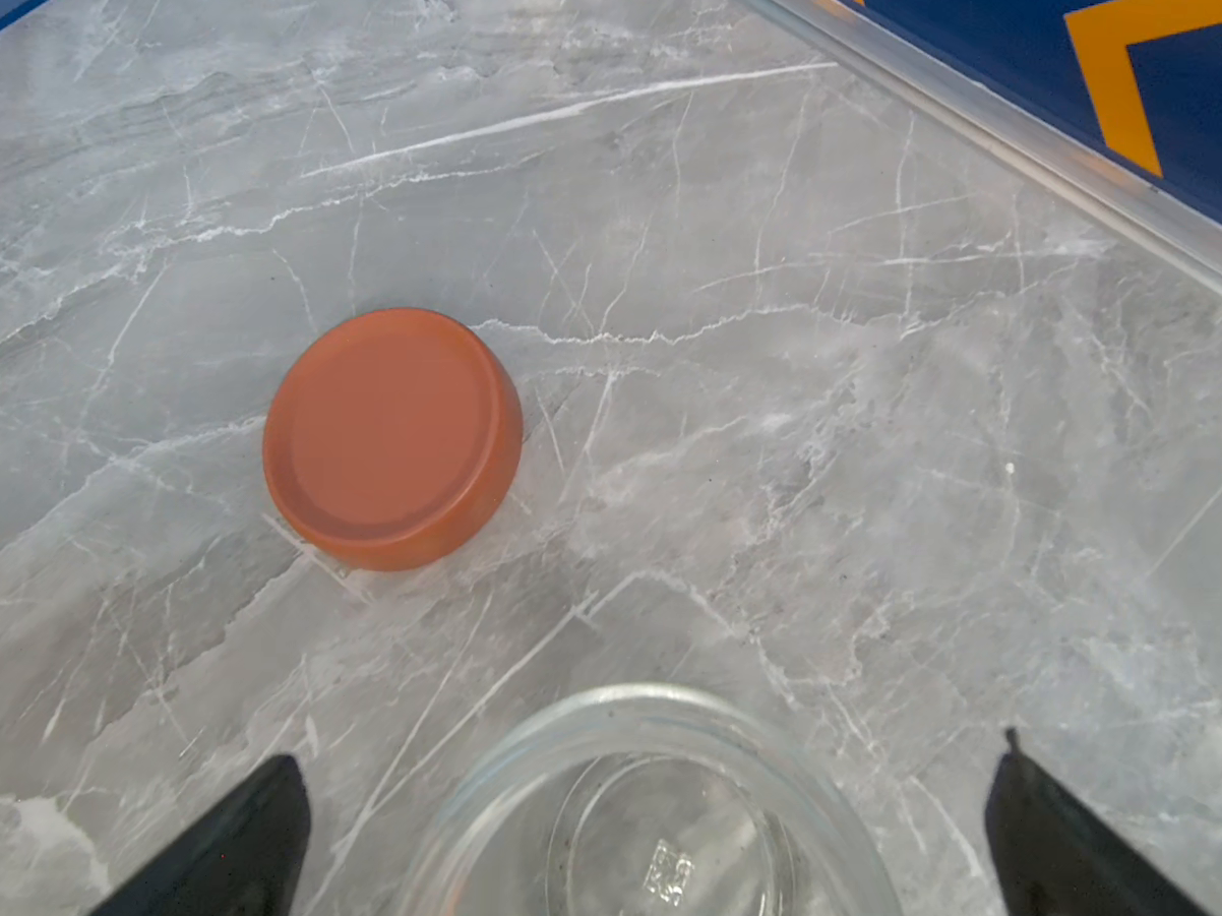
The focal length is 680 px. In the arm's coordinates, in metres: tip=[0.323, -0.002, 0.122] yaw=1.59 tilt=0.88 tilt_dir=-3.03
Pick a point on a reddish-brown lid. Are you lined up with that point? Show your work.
Reddish-brown lid: at (392, 439)
Going straight down, the gripper lands at: (688, 758)
Error right in the image: about -0.095 m
Error up in the image: about 0.087 m
Image right, in the arm's axes = (cos(yaw), sin(yaw)) = (cos(1.59), sin(1.59)) = (-0.019, 1.000)
Image up, in the arm's axes = (-sin(yaw), cos(yaw)) = (-1.000, -0.019)
Move = error right * image right + error up * image up = -0.095 * (-0.019, 1.000) + 0.087 * (-1.000, -0.019) = (-0.085, -0.097) m
Target = tip + move = (0.323, -0.002) + (-0.085, -0.097) = (0.238, -0.099) m
Length of the move = sqrt((-0.085)^2 + (-0.097)^2) = 0.129 m
Lined up (within 0.02 m)? 0.129 >= 0.02, so no
